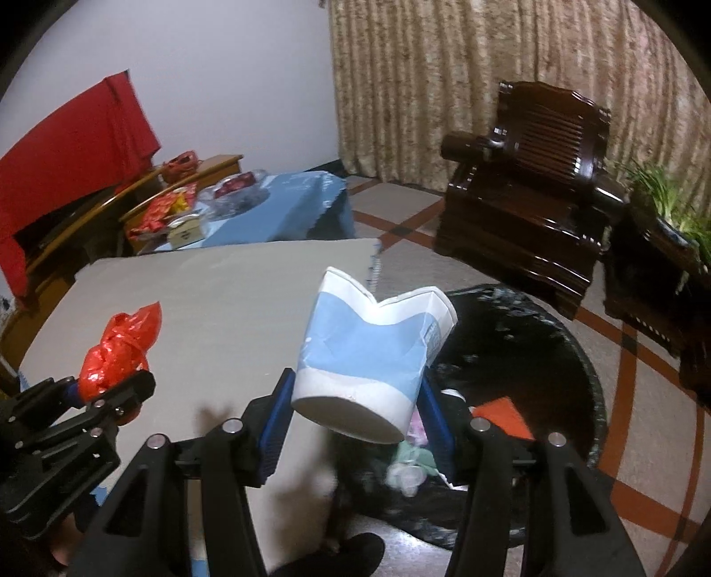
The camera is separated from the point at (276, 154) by 1979 mm.
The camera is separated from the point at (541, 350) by 319 mm.
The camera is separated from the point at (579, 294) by 857 mm.
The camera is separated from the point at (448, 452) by 68 mm.
